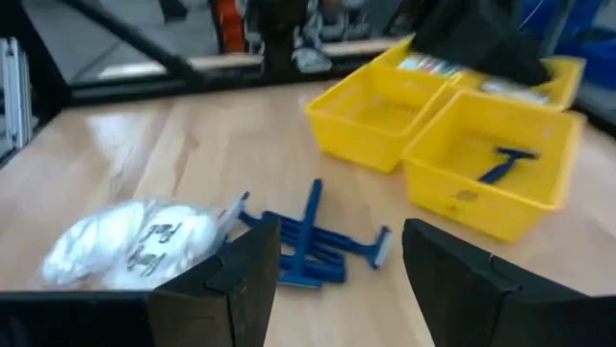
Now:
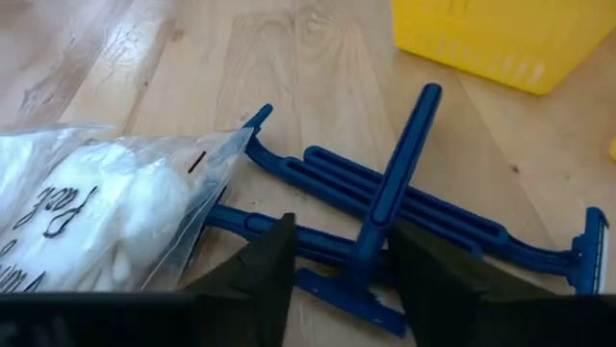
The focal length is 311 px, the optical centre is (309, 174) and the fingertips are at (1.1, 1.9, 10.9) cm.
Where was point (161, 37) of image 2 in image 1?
[186, 146]
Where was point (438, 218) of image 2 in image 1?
[326, 237]
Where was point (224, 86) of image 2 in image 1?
[225, 174]
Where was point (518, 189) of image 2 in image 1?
[368, 217]
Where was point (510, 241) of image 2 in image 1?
[352, 243]
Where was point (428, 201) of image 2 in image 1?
[323, 229]
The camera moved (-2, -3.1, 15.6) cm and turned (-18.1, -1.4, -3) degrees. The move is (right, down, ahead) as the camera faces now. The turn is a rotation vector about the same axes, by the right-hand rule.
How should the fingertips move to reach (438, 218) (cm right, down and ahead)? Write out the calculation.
In image 1: (326, 237)
Lens distortion: small
Corrected for the turn = (326, 237) rotated by (18.1, 1.4, 3) degrees = (333, 139)
Disparity in x = 333 - 438 = -105 px
Pixels from centre = 333 - 309 = 24 px
Depth = (focal length * move right - pixels from centre * move ahead) / disparity = (311 * (-2) - 24 * 15.6) / (-105) = (-622 - 374.4) / (-105) = -996.4 / (-105) = 9.5 cm
Right of the camera = (x - centre x) * depth / focal length = (438 - 309) * 9.5 / 311 = 3.9 cm
Down from the camera = (y - centre y) * depth / focal length = (218 - 174) * 9.5 / 311 = 1.3 cm
Offset = (right, down, depth) - fingertips = (3.9, 1.3, 9.5) - (1.1, 1.9, 10.9) = (2.8, -0.6, -1.4) cm
Is that point where the fingertips would close? maybe
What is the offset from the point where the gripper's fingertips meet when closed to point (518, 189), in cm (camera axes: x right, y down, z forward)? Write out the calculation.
In image 1: (368, 217)
Lens distortion: small
Corrected for the turn = (368, 217) rotated by (18.1, 1.4, 3) degrees = (377, 121)
Disparity in x = 377 - 518 = -141 px
Pixels from centre = 377 - 309 = 68 px
Depth = (focal length * move right - pixels from centre * move ahead) / disparity = (311 * (-2) - 68 * 15.6) / (-141) = (-622 - 1060.8) / (-141) = -1682.8 / (-141) = 11.9 cm
Right of the camera = (x - centre x) * depth / focal length = (518 - 309) * 11.9 / 311 = 8.0 cm
Down from the camera = (y - centre y) * depth / focal length = (189 - 174) * 11.9 / 311 = 0.6 cm
Offset = (right, down, depth) - fingertips = (8.0, 0.6, 11.9) - (1.1, 1.9, 10.9) = (6.9, -1.3, 1.0) cm
Is that point where the fingertips would close? no
